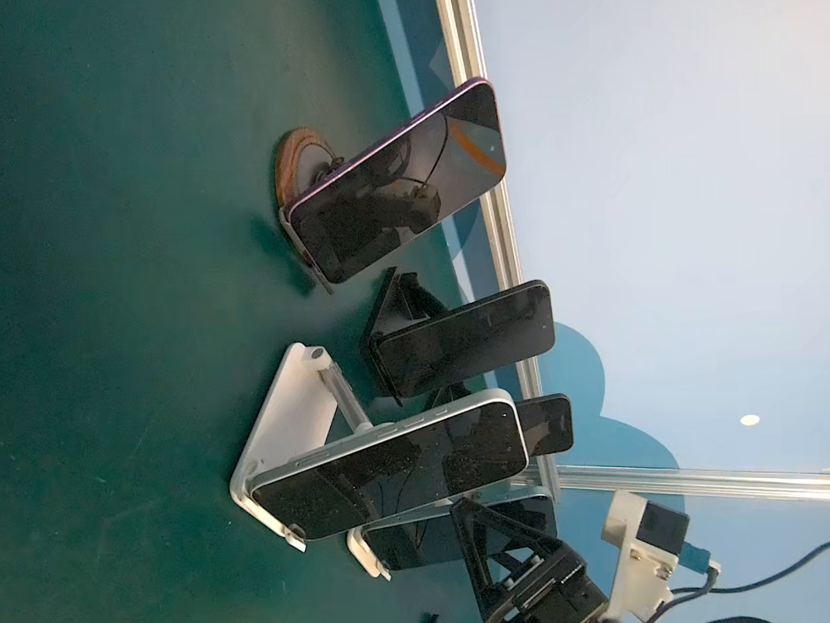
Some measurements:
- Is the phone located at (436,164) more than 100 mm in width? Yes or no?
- no
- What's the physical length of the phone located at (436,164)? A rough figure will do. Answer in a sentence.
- That's around 144 mm.
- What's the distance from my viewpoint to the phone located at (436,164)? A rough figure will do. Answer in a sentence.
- The camera is 276 mm from the phone located at (436,164).
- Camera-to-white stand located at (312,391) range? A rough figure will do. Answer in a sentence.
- The depth is 304 mm.
